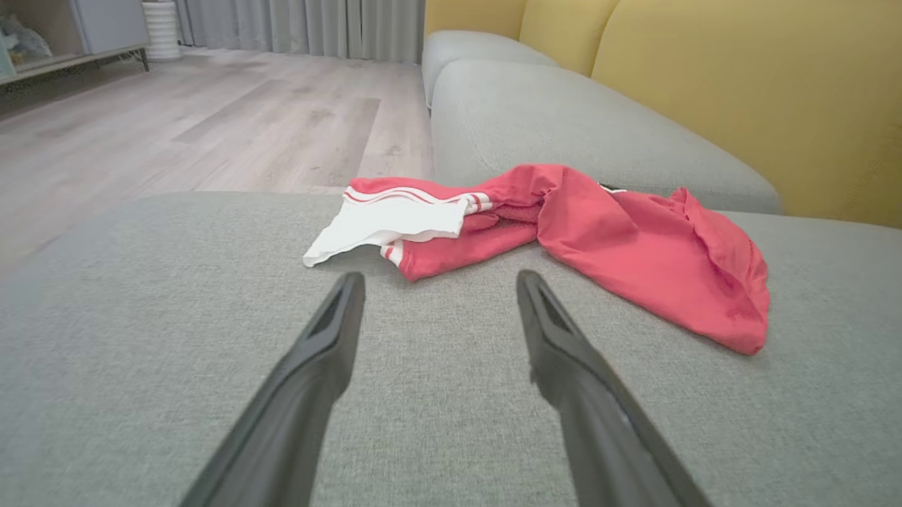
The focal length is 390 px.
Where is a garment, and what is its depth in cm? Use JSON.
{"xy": [659, 249], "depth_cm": 34.0}
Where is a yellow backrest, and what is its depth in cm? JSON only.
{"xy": [793, 68], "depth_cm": 69.1}
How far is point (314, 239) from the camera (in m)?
0.324
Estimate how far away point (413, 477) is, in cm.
17.0
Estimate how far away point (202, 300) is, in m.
0.254
